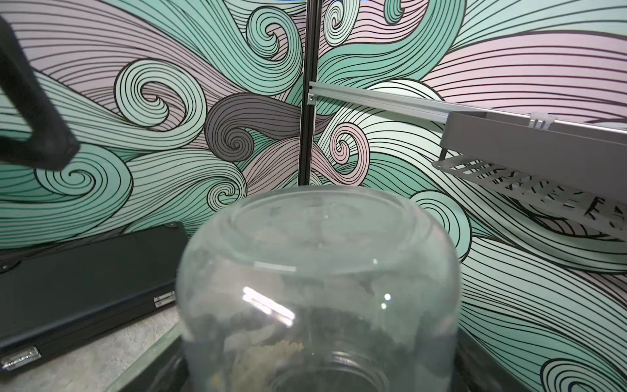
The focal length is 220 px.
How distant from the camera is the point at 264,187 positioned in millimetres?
706

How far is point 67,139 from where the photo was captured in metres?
0.10

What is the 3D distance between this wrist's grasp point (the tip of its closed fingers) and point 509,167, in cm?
22.3

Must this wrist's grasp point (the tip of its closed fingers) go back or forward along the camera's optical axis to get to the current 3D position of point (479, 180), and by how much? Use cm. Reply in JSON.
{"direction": "forward", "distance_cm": 14.1}

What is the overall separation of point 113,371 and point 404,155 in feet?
1.98

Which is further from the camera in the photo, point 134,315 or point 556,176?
point 134,315

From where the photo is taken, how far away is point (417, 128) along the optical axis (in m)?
0.43

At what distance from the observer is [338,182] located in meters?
0.64

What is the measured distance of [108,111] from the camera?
1.423 feet

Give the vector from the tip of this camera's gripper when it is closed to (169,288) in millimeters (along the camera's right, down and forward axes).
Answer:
(-285, 117, 321)

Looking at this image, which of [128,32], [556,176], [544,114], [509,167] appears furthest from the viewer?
[128,32]

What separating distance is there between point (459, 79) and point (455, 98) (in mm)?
26

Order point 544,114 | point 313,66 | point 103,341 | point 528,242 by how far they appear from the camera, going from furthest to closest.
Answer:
point 313,66, point 103,341, point 528,242, point 544,114

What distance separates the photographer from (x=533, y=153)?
19.2cm

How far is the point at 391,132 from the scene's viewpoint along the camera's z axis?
19.01 inches

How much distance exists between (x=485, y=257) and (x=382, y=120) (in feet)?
1.03

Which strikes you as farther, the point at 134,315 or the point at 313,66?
the point at 313,66

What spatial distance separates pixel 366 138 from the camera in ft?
1.76

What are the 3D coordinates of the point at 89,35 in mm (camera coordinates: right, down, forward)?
(-402, -258, 384)

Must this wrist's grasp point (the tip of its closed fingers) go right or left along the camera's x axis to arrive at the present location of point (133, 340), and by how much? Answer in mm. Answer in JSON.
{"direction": "left", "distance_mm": 313}

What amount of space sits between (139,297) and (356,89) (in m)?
0.59

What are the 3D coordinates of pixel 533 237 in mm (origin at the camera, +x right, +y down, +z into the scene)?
(315, 60, 322)

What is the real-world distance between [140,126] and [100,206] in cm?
19.1

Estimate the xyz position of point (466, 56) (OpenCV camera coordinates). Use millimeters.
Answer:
(232, -202, 347)

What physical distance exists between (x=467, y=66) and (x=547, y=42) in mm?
90

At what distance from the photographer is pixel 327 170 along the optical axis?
0.67 metres

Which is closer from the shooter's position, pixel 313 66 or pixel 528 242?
pixel 528 242
